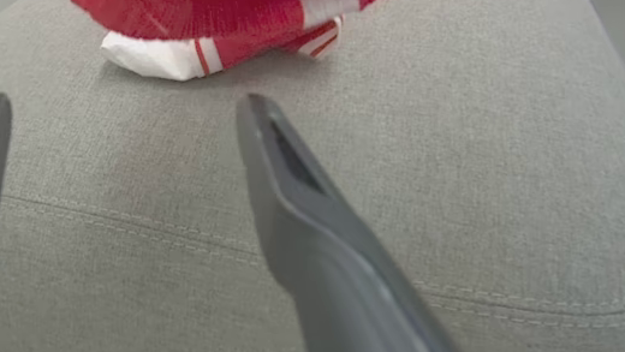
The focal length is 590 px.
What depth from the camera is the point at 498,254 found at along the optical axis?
0.311 meters

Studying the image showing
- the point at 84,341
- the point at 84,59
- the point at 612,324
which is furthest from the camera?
the point at 84,59

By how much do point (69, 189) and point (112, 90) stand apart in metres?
0.080

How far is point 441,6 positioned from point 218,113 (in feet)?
0.663

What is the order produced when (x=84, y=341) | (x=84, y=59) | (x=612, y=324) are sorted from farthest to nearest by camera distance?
(x=84, y=59) → (x=84, y=341) → (x=612, y=324)

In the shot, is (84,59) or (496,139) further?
(84,59)

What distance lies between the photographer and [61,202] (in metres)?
0.325

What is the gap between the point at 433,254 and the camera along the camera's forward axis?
0.310 m

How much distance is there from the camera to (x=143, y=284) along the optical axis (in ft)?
1.041

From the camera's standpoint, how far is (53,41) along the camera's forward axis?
0.419 m

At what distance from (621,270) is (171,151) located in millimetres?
220

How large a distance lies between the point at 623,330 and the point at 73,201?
266mm

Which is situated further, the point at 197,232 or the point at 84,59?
the point at 84,59

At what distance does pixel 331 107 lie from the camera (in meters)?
0.363

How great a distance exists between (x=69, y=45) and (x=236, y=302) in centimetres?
23.8

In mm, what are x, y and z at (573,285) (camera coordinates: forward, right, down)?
(308, 110, 45)

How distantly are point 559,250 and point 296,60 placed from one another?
7.02 inches

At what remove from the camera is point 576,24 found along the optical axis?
463 mm

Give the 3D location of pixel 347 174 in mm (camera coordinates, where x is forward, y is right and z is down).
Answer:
(331, 17, -2)

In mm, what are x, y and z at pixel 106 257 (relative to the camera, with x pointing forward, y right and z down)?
(319, -111, 47)

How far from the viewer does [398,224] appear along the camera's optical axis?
31.6 cm

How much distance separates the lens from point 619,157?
363 mm

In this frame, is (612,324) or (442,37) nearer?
(612,324)
